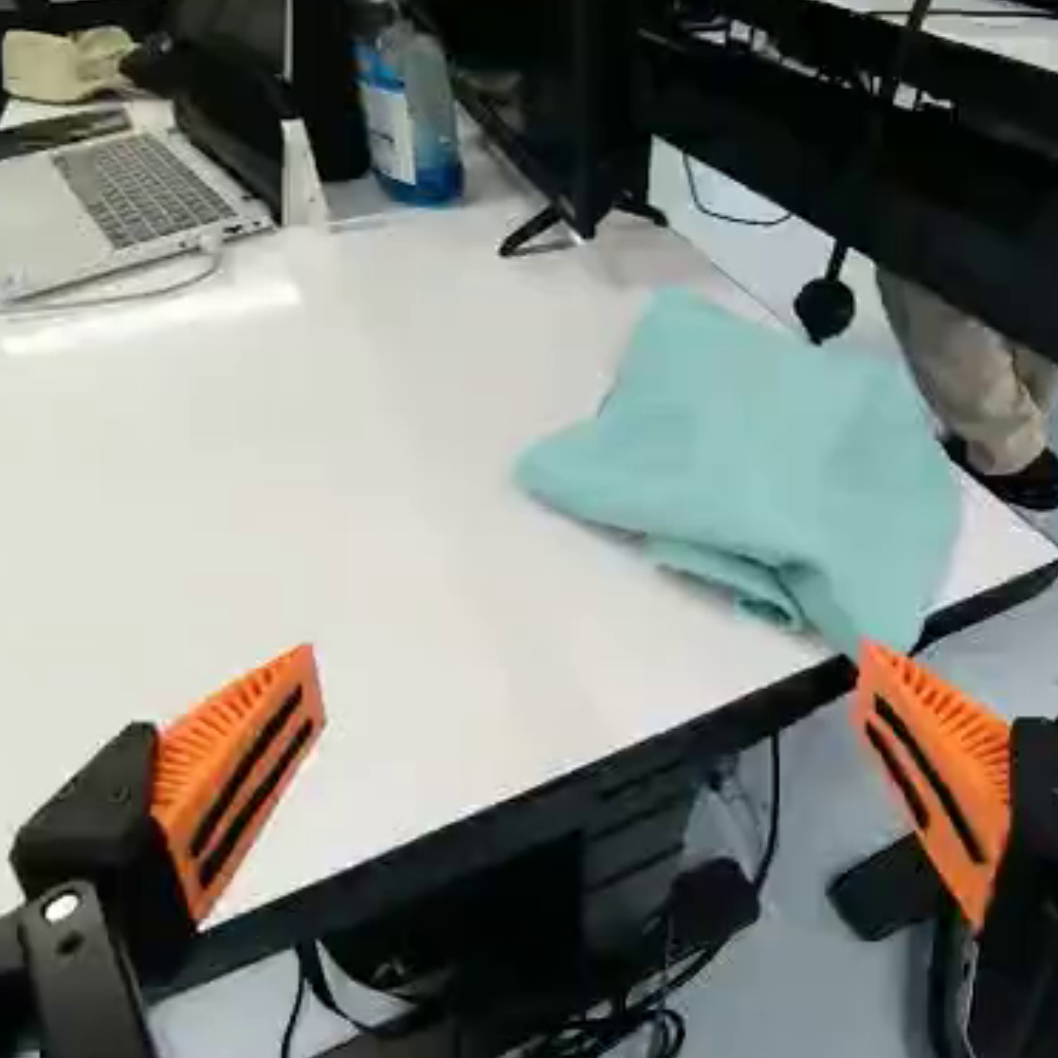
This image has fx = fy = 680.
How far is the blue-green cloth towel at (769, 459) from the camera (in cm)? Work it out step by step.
Actual span ≈ 20.0 cm
Edges: (616, 389), (952, 544)
Span in pixels = sqrt((952 - 616)^2 + (544 - 389)^2) = 370 px
Depth = focal length * actual span / span in pixels = 680 * 20.0 / 370 = 36.8 cm
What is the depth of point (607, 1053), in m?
0.84
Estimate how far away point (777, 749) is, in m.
1.09
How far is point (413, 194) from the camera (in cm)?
63.0
